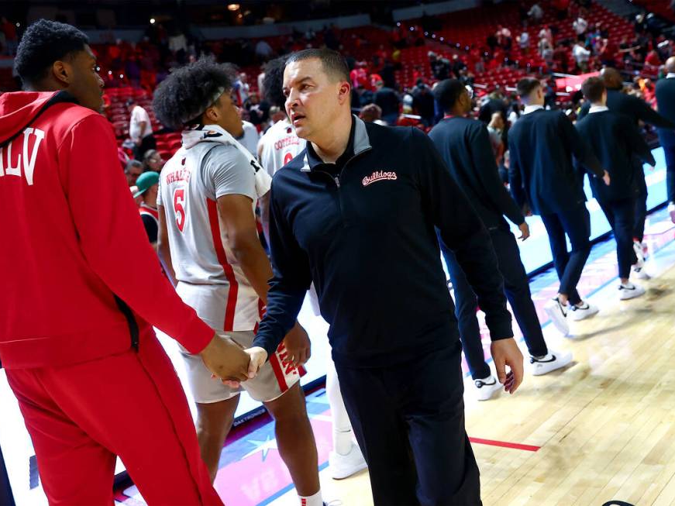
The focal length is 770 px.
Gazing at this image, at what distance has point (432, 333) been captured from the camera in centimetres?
213

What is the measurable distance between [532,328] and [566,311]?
0.99 meters

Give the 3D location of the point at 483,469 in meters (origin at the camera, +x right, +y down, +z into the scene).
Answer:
(0.65, 0.97, 3.45)

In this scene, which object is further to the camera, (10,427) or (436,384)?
(10,427)

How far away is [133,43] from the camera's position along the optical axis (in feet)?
69.3

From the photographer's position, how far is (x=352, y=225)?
2.11 metres

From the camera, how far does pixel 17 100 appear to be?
200cm

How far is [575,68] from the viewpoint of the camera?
21.9 meters

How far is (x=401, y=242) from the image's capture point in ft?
6.94

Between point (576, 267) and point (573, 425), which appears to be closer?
point (573, 425)

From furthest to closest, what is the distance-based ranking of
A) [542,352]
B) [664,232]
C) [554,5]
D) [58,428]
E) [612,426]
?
[554,5], [664,232], [542,352], [612,426], [58,428]

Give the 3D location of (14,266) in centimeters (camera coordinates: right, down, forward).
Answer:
(-80, 3, 191)

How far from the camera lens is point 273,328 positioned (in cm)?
232

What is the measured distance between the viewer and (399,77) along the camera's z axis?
22362 millimetres

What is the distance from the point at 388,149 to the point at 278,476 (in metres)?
2.06

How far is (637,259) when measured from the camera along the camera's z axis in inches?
246

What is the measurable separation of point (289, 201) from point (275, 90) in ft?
4.94

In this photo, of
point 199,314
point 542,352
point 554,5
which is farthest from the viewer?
point 554,5

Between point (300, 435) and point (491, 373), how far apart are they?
201 centimetres

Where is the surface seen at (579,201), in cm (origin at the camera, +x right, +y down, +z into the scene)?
(161, -34, 517)

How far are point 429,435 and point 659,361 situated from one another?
9.72ft

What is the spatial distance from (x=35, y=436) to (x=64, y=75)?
37.8 inches

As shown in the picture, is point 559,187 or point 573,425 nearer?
point 573,425
